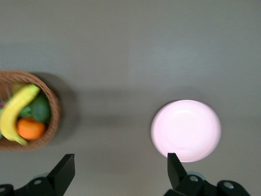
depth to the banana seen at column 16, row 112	17.4 inches
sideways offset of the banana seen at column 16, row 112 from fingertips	12.3 inches to the left
